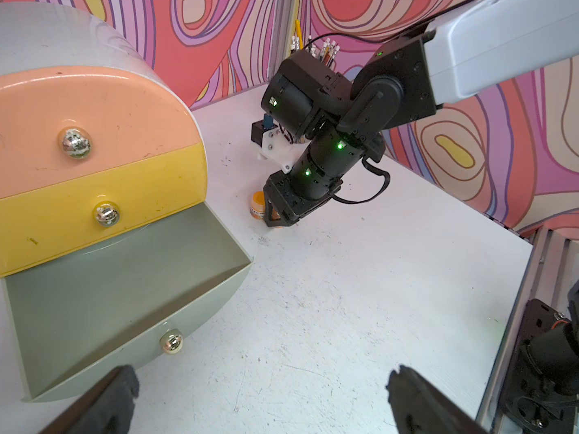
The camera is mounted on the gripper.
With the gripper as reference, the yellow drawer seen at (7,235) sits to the left.
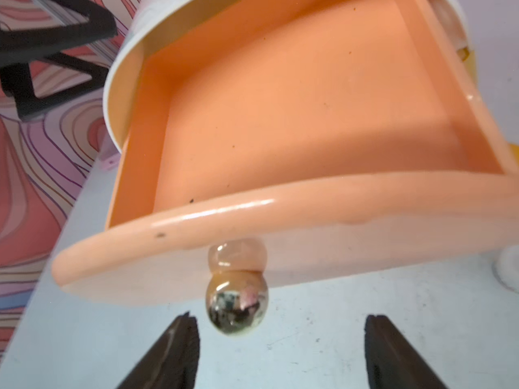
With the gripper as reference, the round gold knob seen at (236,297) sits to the left.
